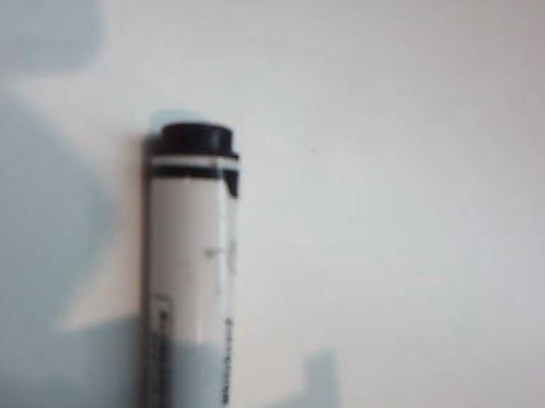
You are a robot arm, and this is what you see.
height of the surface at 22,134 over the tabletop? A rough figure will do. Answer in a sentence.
Its height is 0 cm.
